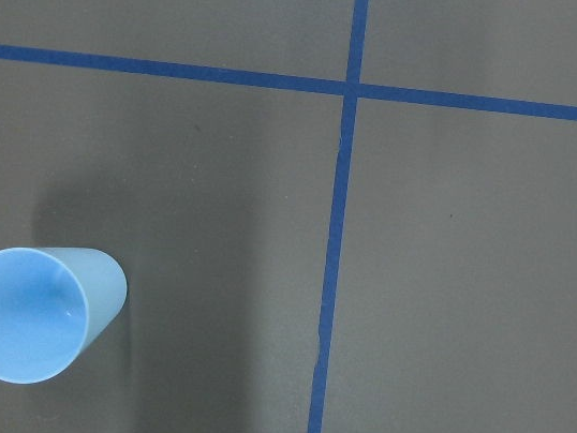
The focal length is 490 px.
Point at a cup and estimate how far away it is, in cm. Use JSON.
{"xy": [53, 296], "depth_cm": 34.4}
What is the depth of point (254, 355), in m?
0.36
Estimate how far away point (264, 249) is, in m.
0.36
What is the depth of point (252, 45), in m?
0.35
